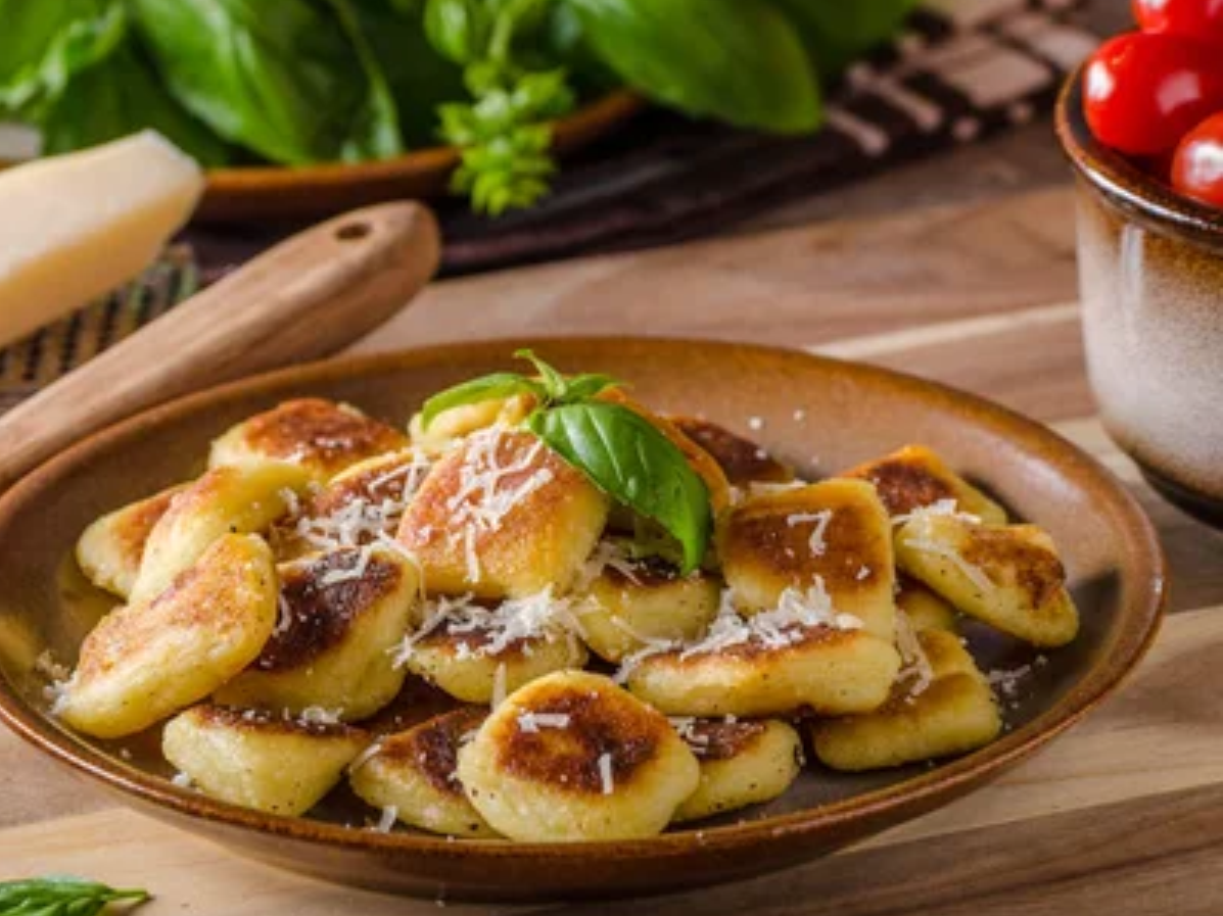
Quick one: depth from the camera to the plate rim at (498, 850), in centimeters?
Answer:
Approximately 64.6 cm.
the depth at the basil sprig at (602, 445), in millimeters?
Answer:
Estimated at 696 mm.
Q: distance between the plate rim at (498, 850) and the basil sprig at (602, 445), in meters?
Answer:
About 0.089 m apart.
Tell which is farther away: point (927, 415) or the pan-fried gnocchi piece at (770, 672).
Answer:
Point (927, 415), by depth.
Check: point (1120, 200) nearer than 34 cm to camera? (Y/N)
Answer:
N
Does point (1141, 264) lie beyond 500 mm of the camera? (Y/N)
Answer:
Y
